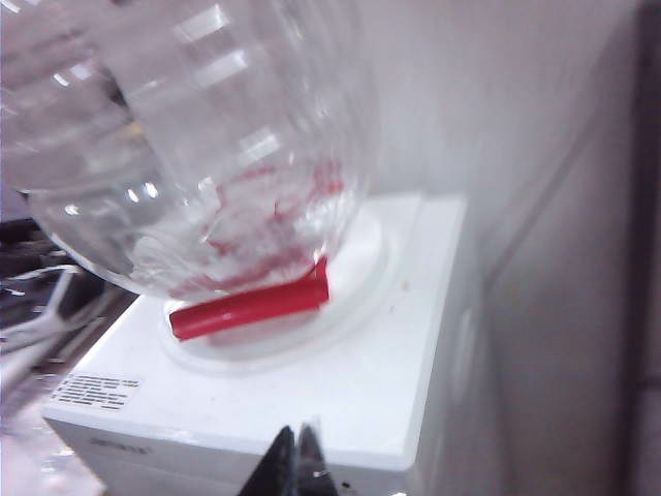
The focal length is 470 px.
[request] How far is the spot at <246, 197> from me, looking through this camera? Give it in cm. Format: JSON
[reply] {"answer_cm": 24.9}
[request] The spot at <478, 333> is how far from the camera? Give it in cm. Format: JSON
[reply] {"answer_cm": 47.9}
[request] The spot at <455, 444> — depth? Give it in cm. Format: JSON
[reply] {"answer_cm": 35.4}
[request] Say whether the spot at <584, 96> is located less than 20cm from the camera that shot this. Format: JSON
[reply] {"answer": false}
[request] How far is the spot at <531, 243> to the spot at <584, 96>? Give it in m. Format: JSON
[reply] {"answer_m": 0.152}
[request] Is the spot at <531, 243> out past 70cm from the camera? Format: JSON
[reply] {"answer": false}
